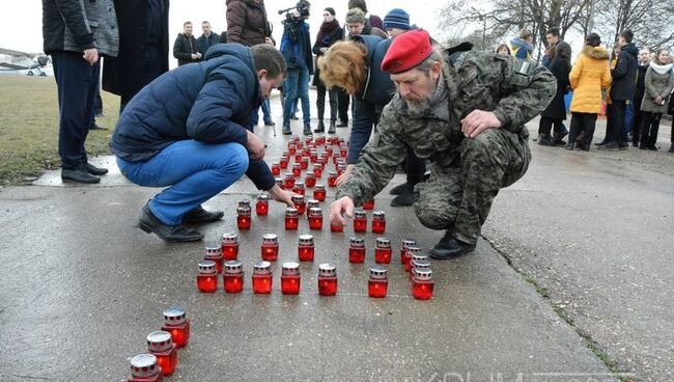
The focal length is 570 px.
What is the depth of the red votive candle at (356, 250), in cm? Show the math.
Opposite edges: (356, 237), (356, 263)
Actual span ≈ 18.1 cm
Span in pixels = 263 - 237 = 26 px
Depth = focal length × actual span / span in pixels = 570 × 18.1 / 26 = 396.8 cm
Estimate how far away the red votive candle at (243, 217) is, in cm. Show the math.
Opposite edges: (243, 207), (243, 229)
Actual span ≈ 18.2 cm
Span in pixels = 229 - 207 = 22 px
Depth = focal length × actual span / span in pixels = 570 × 18.2 / 22 = 471.5 cm
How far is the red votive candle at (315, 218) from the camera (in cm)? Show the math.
Opposite edges: (315, 207), (315, 230)
Actual span ≈ 19.0 cm
Span in pixels = 230 - 207 = 23 px
Depth = focal length × actual span / span in pixels = 570 × 19.0 / 23 = 470.9 cm
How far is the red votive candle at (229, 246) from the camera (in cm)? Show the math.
Opposite edges: (229, 233), (229, 260)
Actual span ≈ 18.5 cm
Span in pixels = 260 - 233 = 27 px
Depth = focal length × actual span / span in pixels = 570 × 18.5 / 27 = 390.6 cm
